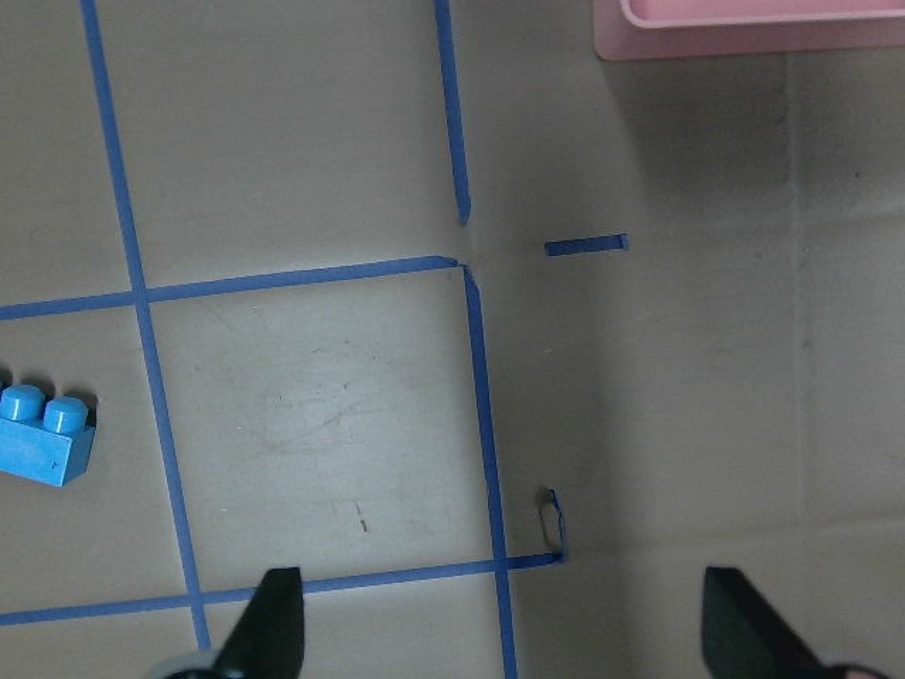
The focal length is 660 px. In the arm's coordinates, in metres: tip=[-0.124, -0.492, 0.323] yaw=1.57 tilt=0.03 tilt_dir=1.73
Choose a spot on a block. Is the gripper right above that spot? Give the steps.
Block: at (45, 439)
Where the gripper would land: (463, 370)
Gap right in the image ≈ -0.297 m
Gap up in the image ≈ -0.037 m
Image right, in the arm's axes = (cos(yaw), sin(yaw)) = (cos(1.57), sin(1.57)) = (0.001, 1.000)
Image up, in the arm's axes = (-sin(yaw), cos(yaw)) = (-1.000, 0.001)
Move = gap right × image right + gap up × image up = -0.297 × (0.001, 1.000) + (-0.037) × (-1.000, 0.001) = (0.037, -0.297) m
Goal = tip + move = (-0.124, -0.492) + (0.037, -0.297) = (-0.087, -0.789) m
Length of the move = √(0.037² + (-0.297)²) = 0.299 m
Lined up (within 0.02 m)? 0.299 ≥ 0.02, so no
